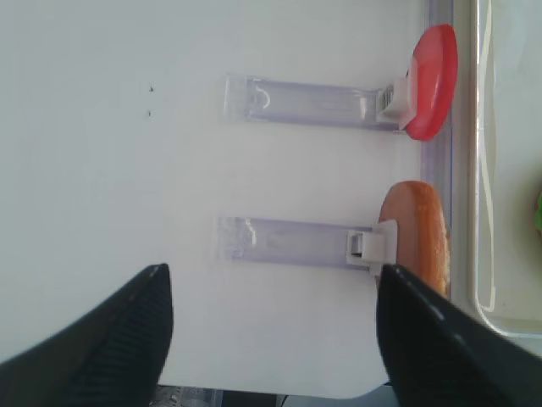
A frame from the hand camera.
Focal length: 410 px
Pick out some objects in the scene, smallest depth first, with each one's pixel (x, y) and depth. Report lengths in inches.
brown toy with clear handle: [423, 246]; 9.4 in
red toy with clear handle: [418, 103]; 11.7 in
white plastic tray: [508, 287]; 13.1 in
white plastic tray: [118, 154]; 13.1 in

